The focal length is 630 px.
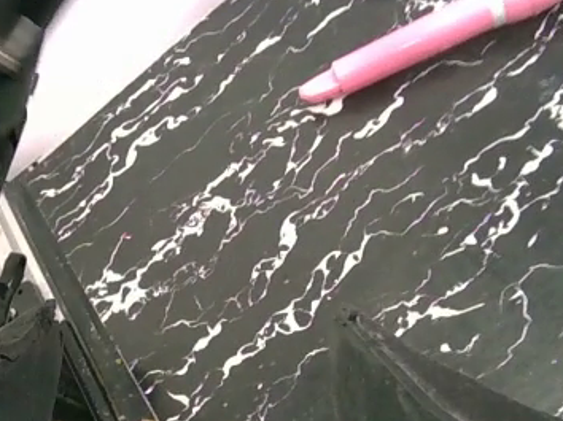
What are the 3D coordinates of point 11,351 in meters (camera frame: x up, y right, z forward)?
(-0.026, -0.049, 0.106)

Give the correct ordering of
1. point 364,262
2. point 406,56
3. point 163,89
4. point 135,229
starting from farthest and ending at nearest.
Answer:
1. point 163,89
2. point 135,229
3. point 406,56
4. point 364,262

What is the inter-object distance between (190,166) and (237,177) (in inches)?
2.36

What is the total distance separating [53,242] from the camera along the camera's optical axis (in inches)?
24.68

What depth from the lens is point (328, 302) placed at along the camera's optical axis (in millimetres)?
475

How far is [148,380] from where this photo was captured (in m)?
0.49

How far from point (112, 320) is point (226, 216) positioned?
13.8 centimetres

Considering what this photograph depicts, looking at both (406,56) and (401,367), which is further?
(406,56)

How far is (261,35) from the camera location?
26.58 inches

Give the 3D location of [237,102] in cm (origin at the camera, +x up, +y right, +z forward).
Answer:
(10.8, -4.5, 63.2)

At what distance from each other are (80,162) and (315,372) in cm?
37.8

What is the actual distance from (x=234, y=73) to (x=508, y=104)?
274 millimetres

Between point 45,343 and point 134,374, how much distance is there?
39.7cm

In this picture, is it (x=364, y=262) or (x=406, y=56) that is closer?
(x=364, y=262)

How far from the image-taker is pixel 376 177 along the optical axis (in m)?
0.52

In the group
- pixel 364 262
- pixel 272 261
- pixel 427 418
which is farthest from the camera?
pixel 272 261

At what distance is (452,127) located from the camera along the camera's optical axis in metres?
0.52

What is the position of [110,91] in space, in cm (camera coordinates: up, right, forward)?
(14.2, -20.3, 72.8)

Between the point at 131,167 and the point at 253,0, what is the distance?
23.9 centimetres

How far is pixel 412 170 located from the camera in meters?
0.51

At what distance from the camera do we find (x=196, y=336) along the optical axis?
1.643ft

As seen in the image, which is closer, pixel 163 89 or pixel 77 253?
pixel 77 253

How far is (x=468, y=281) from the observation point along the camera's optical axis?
445mm
